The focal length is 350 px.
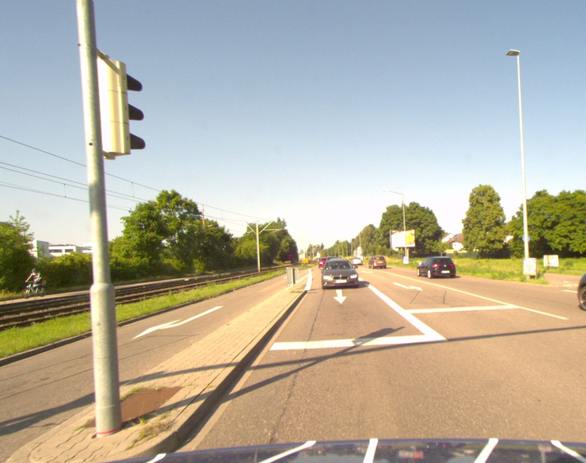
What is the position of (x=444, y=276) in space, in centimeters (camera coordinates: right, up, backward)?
(919, -271, -1988)

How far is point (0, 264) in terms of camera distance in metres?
28.5

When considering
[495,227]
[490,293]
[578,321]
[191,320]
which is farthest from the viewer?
[495,227]

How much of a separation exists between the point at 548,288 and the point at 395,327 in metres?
10.6

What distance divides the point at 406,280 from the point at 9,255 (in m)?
26.6

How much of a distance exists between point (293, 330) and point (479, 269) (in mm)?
20959

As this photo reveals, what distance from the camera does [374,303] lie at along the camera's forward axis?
11.5 meters

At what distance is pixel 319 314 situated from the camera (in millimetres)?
10370

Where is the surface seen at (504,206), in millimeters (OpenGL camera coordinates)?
(42120, 5254, -63908)

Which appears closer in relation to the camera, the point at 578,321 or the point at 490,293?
the point at 578,321

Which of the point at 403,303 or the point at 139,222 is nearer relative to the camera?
the point at 403,303

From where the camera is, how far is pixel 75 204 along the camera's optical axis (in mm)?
3240

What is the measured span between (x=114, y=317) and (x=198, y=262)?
160ft

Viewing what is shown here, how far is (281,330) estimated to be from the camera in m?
8.32

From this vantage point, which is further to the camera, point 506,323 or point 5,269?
point 5,269

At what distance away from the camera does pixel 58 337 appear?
9725 mm

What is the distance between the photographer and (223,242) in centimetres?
6486

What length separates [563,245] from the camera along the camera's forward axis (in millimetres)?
41925

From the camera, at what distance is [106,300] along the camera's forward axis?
862 inches

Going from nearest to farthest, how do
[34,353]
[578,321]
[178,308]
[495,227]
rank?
[578,321] → [34,353] → [178,308] → [495,227]

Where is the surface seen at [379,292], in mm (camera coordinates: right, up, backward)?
(3761, -2632, -14602)

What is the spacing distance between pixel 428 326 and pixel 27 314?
57.6ft

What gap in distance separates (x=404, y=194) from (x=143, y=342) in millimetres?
41409
